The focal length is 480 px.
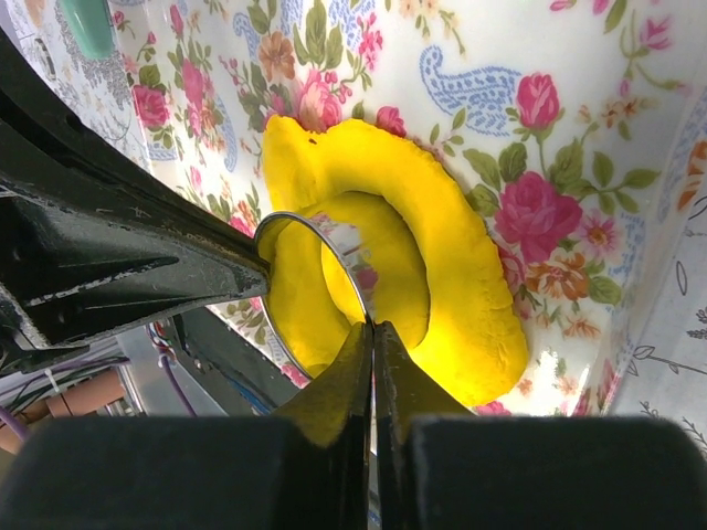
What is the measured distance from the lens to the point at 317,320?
19.3 cm

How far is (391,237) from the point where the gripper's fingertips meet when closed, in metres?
0.031

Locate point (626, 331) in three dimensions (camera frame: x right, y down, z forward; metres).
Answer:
(0.072, 0.017, 0.121)

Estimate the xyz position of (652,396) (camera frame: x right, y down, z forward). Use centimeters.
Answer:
(8.2, 3.6, 12.5)

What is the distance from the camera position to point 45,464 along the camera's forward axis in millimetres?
33

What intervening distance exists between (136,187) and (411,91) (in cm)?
9.5

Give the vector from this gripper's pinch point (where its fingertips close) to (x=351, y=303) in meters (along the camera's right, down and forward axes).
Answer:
(-0.007, -0.006, 0.030)

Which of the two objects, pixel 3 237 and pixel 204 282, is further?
pixel 204 282

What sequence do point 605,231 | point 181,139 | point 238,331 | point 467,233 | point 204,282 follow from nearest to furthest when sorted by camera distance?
1. point 605,231
2. point 467,233
3. point 204,282
4. point 181,139
5. point 238,331

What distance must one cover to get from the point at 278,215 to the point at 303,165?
34mm

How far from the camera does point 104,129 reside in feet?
1.391

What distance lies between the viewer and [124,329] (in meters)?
0.178

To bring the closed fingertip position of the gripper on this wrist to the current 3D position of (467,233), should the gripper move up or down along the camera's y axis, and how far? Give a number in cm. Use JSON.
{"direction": "up", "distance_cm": 3.0}

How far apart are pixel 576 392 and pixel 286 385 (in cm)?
21.7

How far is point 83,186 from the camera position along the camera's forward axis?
147 mm

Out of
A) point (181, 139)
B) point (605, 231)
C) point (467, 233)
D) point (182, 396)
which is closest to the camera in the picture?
point (605, 231)

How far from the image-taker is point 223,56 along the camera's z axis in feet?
0.737

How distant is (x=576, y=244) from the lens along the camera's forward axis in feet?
0.405

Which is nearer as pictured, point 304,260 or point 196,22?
point 304,260

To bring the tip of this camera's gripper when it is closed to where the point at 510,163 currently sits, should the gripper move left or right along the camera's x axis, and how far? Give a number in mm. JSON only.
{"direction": "right", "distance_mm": 36}

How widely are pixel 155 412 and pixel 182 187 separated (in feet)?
2.018

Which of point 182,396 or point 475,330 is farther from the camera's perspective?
point 182,396

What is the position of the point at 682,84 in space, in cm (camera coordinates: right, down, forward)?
(6.7, -3.7, 9.4)

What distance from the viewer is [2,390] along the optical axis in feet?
2.395

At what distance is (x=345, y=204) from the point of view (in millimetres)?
168

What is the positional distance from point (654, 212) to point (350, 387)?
80mm
